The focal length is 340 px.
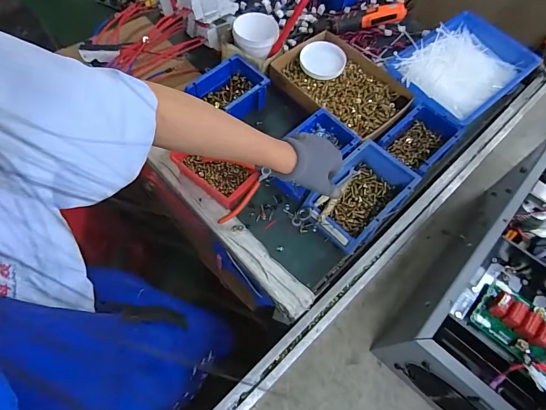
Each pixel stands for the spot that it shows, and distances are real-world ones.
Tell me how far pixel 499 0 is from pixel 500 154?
1048 millimetres

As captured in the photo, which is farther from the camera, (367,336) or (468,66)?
(468,66)

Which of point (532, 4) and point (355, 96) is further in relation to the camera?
point (532, 4)

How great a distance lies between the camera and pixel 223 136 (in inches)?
17.29

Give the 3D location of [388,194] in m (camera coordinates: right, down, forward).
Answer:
(0.218, -0.020, 0.645)

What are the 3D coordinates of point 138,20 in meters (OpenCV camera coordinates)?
(-0.322, -0.440, 0.816)

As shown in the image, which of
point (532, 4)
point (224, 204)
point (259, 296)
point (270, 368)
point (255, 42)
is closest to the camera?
point (270, 368)

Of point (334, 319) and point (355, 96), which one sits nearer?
point (334, 319)

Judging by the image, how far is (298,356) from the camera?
1.832 feet

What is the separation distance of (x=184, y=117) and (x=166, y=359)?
0.336m

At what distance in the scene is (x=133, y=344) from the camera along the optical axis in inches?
16.98

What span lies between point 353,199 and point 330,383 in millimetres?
319

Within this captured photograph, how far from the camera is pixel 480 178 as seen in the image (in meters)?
0.715

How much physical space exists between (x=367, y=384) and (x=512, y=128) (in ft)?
2.124

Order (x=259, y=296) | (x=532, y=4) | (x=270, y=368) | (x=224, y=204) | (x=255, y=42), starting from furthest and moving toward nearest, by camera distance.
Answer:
(x=532, y=4) → (x=259, y=296) → (x=255, y=42) → (x=224, y=204) → (x=270, y=368)

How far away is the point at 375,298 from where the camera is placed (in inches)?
23.94

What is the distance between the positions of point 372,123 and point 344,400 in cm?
50.4

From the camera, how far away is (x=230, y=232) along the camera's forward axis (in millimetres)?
620

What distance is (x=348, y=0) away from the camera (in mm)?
896

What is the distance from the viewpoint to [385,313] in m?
0.595

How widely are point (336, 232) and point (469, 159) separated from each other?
1.248 feet

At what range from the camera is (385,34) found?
0.857 meters

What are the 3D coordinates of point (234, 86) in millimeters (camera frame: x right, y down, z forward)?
(-82, -253, 728)
